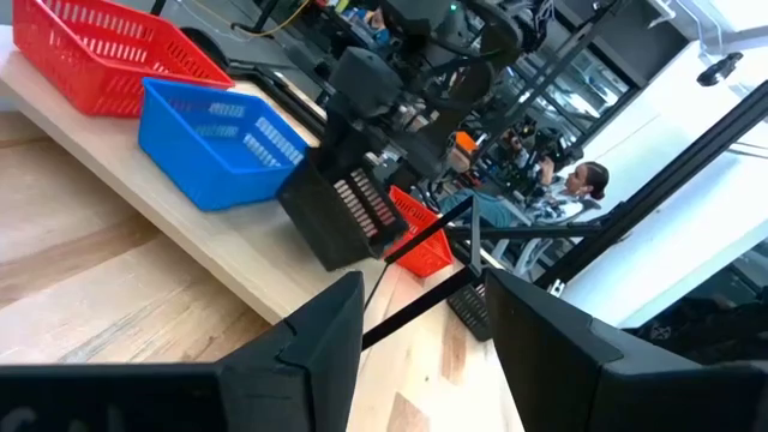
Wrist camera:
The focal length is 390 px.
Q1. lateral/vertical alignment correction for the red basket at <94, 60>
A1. 22.9 centimetres to the left, then 6.9 centimetres up

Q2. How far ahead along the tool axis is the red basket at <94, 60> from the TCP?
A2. 21.1 centimetres

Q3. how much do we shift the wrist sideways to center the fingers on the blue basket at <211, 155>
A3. 14.7 centimetres to the left

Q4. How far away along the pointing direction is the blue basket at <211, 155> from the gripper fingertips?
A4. 20.1 centimetres

